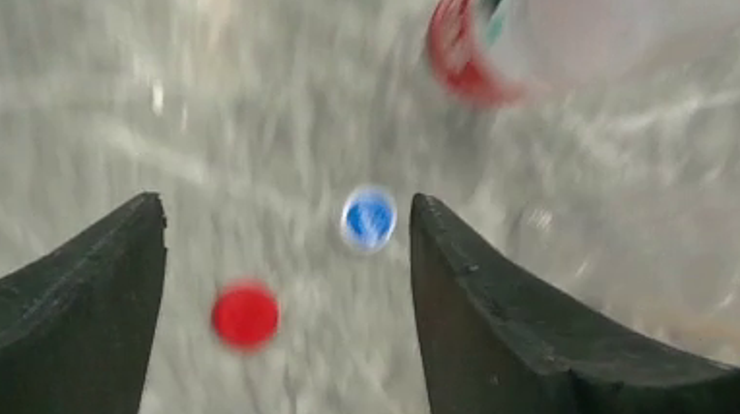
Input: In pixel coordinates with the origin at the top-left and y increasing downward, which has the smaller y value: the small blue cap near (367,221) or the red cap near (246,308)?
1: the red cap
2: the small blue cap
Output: 2
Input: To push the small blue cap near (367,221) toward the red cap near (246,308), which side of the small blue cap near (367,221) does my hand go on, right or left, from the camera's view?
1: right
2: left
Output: 1
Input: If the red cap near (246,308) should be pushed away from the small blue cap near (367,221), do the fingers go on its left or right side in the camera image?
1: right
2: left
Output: 1
